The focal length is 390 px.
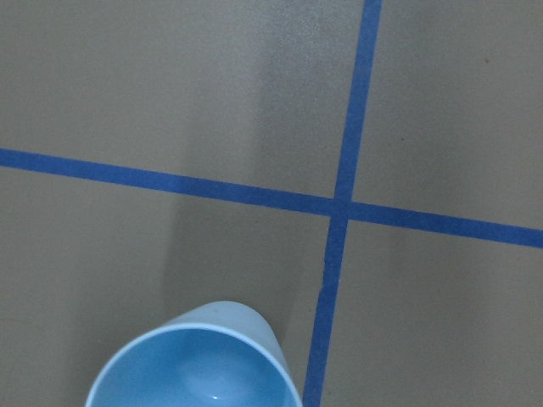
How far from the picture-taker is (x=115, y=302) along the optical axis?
8.52 inches

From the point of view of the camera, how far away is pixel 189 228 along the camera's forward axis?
0.217 meters

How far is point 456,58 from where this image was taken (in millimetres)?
216

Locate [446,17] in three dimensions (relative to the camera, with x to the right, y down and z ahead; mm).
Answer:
(97, -103, 217)

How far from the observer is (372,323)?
8.42 inches

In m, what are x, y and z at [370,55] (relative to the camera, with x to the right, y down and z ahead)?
(0.055, -0.081, 0.217)

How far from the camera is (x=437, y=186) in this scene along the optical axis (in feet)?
0.705

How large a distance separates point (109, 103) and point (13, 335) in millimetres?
140

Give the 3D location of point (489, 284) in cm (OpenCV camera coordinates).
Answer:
(11.9, 4.5, 21.3)

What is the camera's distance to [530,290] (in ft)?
0.698

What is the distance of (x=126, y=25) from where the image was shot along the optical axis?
220 mm

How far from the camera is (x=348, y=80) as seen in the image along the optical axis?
0.217m

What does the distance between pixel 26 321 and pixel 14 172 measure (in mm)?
84

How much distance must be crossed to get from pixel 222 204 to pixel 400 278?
10.6 cm

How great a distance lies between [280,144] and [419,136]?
7.7cm

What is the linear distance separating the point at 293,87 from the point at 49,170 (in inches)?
5.66

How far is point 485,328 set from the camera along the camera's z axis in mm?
213

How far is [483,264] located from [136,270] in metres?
0.191
